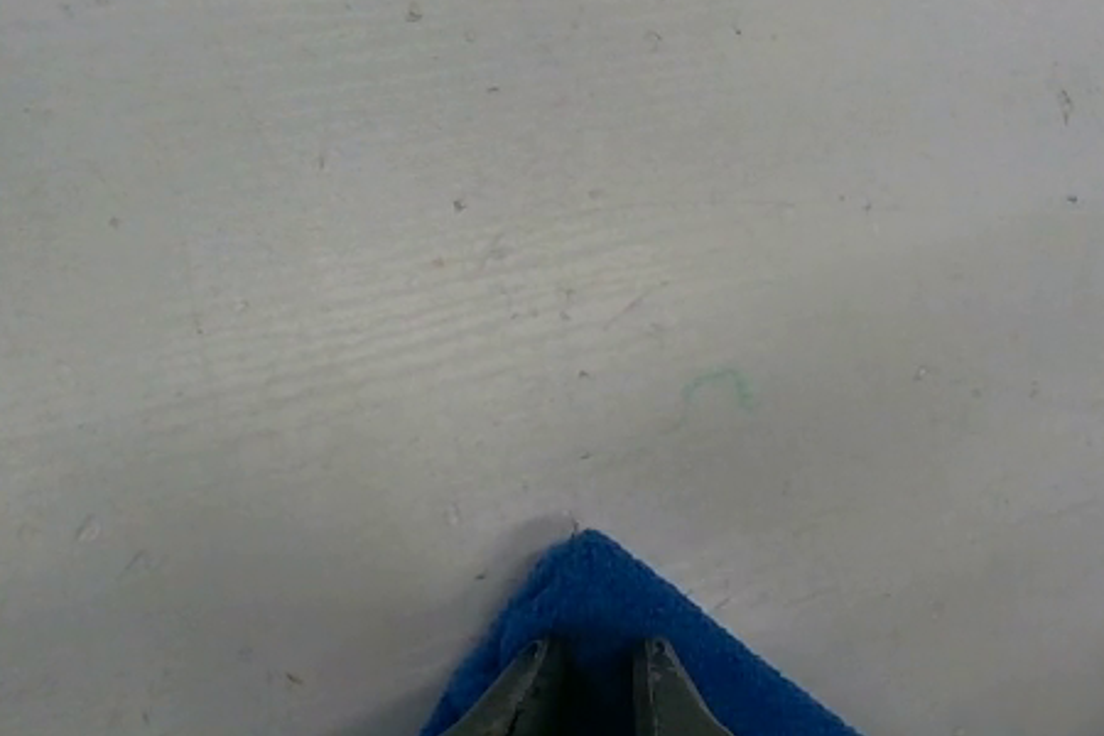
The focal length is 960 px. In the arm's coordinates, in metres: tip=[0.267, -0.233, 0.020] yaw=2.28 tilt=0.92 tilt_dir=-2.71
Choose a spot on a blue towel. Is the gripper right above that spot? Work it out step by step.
Blue towel: pixel (590, 594)
Where the gripper would land: (587, 651)
Error right in the picture ≈ 0.001 m
Error up in the picture ≈ 0.009 m
Picture right, in the arm's axes = (cos(yaw), sin(yaw)) = (cos(2.28), sin(2.28)) = (-0.651, 0.759)
Picture up, in the arm's axes = (-sin(yaw), cos(yaw)) = (-0.759, -0.651)
Move = error right · picture right + error up · picture up = 0.001 · (-0.651, 0.759) + 0.009 · (-0.759, -0.651) = (-0.007, -0.005) m
New position = tip + move = (0.267, -0.233) + (-0.007, -0.005) = (0.260, -0.238) m
Length of the move = √((-0.007)² + (-0.005)²) = 0.009 m
Lined up (within 0.02 m)? 0.009 < 0.02, so yes
